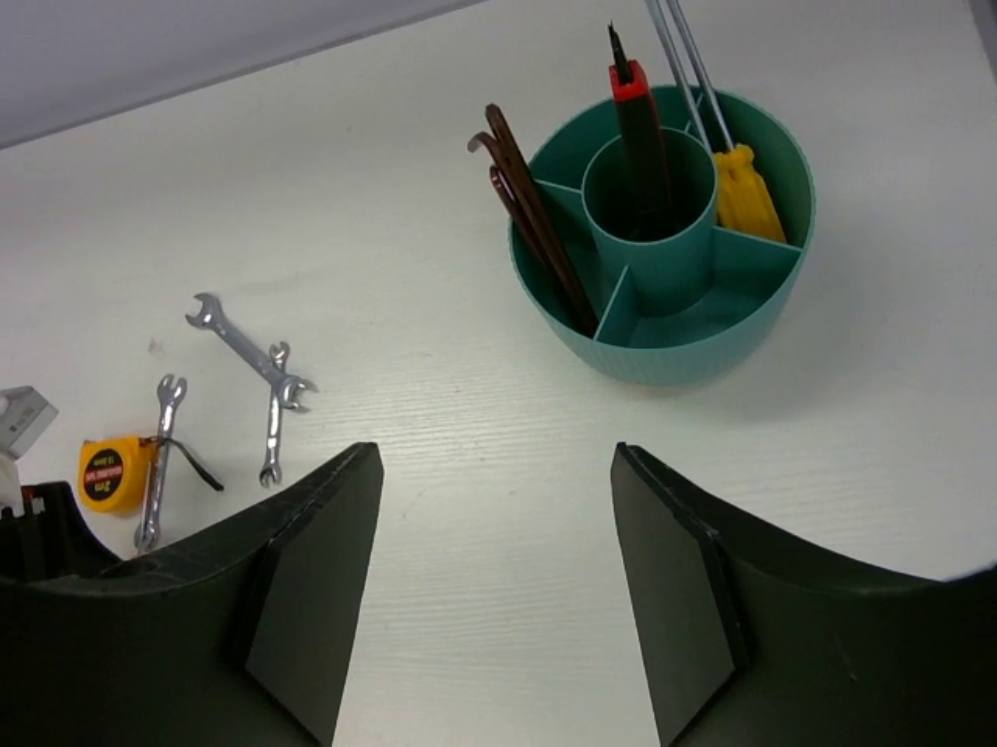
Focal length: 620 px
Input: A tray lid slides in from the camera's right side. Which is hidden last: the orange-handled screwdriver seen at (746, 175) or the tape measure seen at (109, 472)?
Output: the tape measure
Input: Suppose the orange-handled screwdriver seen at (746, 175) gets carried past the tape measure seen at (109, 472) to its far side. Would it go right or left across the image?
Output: left
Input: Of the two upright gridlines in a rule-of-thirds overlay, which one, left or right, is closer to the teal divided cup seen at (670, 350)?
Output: right
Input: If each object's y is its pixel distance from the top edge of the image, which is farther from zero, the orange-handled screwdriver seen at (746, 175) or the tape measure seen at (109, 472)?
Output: the tape measure
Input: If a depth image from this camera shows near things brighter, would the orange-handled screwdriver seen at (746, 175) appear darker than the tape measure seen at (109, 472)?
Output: no
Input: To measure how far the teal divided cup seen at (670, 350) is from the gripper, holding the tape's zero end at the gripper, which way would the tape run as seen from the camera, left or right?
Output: right
